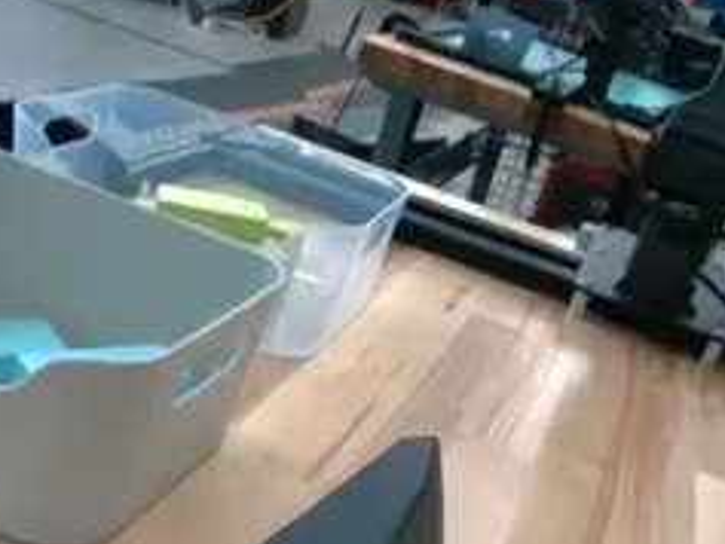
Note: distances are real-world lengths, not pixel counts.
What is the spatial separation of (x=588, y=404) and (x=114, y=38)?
4.878 meters

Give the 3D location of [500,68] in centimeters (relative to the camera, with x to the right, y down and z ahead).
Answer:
(27.4, -39.7, 194.7)

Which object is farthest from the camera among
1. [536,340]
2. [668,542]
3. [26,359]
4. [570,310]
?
[570,310]

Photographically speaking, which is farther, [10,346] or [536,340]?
[536,340]

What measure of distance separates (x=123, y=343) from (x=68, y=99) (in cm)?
21.0

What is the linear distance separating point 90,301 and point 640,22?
157.3 cm

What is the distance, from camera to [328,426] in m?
0.488

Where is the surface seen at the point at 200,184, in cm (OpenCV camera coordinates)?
(-11.6, -6.4, 78.0)

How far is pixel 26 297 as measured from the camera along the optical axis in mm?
490

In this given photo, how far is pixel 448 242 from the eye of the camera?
77.7 cm

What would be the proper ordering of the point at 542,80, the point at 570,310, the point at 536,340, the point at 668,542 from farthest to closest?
the point at 542,80 → the point at 570,310 → the point at 536,340 → the point at 668,542

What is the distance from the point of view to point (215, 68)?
196.03 inches

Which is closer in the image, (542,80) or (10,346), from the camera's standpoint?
(10,346)

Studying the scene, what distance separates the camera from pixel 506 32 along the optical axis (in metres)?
2.270

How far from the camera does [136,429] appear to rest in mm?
349

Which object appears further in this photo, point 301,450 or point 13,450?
point 301,450

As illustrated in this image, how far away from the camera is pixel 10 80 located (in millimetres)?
4158

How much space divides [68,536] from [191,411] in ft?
0.200

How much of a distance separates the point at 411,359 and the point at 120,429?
0.868 ft

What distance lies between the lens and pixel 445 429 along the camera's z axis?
512 mm

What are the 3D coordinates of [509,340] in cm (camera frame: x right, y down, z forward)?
(9.8, 4.6, 65.0)

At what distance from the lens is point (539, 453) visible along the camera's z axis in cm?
51.1

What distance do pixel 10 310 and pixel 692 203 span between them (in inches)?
18.09
